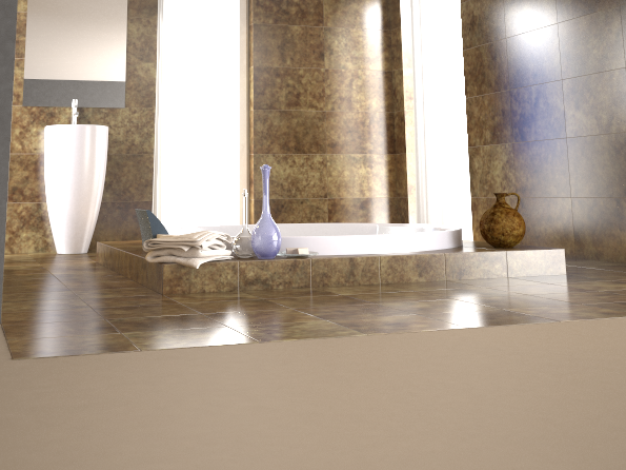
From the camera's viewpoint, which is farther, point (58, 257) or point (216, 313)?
point (58, 257)

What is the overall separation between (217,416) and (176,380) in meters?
0.36

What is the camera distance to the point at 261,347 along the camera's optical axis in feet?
8.73

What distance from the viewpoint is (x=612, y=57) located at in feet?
17.0

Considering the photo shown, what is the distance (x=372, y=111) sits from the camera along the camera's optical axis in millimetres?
7802

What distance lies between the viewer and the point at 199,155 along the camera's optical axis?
7247 mm

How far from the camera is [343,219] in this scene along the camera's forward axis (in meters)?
7.74

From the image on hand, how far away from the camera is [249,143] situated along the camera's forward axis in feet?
24.7

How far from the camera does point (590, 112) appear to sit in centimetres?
543

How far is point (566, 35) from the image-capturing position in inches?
219

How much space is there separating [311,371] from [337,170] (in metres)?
5.46

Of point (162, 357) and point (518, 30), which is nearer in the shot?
point (162, 357)

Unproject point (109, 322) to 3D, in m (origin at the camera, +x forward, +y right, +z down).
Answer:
(3.15, -0.67, 0.28)

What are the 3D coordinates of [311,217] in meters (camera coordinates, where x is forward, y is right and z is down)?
(7.64, -0.01, -0.15)

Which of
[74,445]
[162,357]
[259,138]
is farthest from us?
[259,138]

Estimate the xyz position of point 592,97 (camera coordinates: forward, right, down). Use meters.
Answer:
(5.40, 1.65, -0.80)

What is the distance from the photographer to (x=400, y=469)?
5.03ft

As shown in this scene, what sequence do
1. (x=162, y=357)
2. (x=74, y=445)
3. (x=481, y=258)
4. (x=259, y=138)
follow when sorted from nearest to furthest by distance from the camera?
(x=74, y=445), (x=162, y=357), (x=481, y=258), (x=259, y=138)

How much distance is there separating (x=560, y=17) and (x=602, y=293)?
2368 millimetres

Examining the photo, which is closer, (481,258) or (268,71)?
(481,258)

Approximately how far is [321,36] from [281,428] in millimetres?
6154

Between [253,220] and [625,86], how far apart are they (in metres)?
3.32

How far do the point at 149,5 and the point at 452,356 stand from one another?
209 inches
